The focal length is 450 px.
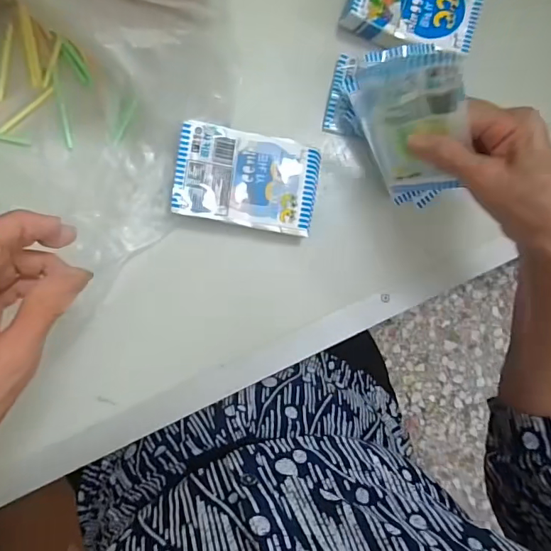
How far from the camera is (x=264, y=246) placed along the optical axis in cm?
38.0

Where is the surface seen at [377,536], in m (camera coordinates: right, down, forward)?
(0.057, 0.147, 0.253)

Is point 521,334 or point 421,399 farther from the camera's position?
point 421,399

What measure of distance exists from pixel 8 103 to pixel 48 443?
261 millimetres

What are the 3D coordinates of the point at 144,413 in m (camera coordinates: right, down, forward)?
(-0.105, 0.111, 0.361)

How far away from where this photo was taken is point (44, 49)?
356mm

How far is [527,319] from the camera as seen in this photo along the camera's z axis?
324mm

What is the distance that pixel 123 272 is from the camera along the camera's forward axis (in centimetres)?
35.4

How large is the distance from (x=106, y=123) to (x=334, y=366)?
32.2cm

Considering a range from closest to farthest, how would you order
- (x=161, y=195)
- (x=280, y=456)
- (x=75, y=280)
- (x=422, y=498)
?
(x=75, y=280) < (x=422, y=498) < (x=280, y=456) < (x=161, y=195)

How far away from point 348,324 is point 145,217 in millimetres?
188

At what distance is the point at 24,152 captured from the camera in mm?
349

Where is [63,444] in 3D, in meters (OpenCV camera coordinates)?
(-0.161, 0.128, 0.341)

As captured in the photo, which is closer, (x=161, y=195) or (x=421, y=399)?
(x=161, y=195)

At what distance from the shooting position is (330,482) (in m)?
0.298

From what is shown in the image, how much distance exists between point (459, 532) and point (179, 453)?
22.4 cm

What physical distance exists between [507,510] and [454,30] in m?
0.392

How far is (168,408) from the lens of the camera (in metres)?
0.363

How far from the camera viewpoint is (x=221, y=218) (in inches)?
13.70

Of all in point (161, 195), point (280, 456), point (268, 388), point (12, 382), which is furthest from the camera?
point (268, 388)

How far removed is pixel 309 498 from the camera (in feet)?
0.934

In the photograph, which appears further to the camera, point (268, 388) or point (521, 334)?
point (268, 388)

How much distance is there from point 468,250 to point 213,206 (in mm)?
220
